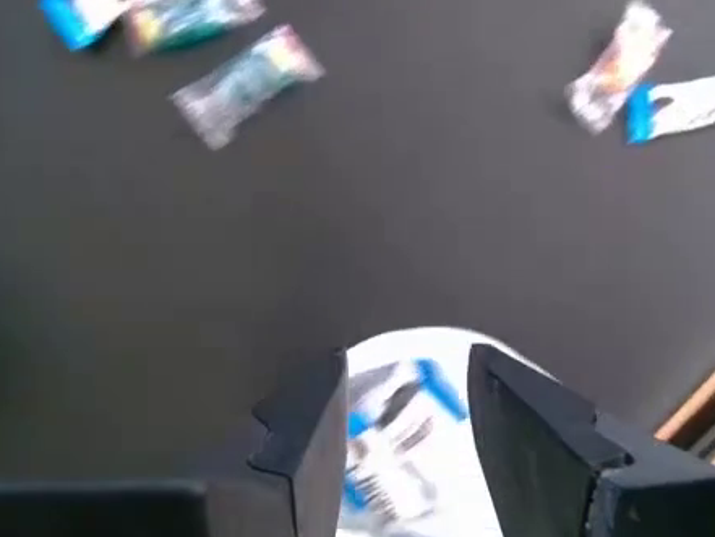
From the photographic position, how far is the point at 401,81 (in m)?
0.315

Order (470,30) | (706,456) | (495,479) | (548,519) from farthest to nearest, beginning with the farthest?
(706,456) > (470,30) > (495,479) > (548,519)

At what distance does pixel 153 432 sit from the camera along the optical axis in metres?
0.314

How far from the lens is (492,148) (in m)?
0.326

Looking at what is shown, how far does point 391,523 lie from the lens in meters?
0.295

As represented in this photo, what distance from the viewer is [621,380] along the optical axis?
34.9 centimetres

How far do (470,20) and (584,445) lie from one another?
0.310 m

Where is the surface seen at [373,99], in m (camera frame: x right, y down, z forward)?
(0.010, -0.101, 0.314)

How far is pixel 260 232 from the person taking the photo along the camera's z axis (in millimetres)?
312

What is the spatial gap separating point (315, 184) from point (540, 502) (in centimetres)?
26.1

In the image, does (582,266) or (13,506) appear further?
(582,266)

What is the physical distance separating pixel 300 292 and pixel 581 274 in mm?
182

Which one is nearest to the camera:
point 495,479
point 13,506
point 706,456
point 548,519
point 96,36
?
point 13,506

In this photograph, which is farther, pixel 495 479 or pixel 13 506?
pixel 495 479

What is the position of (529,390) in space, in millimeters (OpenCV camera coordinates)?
(27, 19, 80)

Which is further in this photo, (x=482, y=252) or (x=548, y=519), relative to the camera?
(x=482, y=252)

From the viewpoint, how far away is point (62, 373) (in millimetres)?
304

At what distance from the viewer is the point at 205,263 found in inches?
12.18

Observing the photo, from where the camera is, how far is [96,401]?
30.8 centimetres

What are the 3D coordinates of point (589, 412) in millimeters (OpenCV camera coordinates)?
(33, 20, 73)

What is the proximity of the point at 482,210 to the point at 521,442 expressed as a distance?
264 millimetres

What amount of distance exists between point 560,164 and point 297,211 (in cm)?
16.9

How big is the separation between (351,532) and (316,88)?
0.250 m
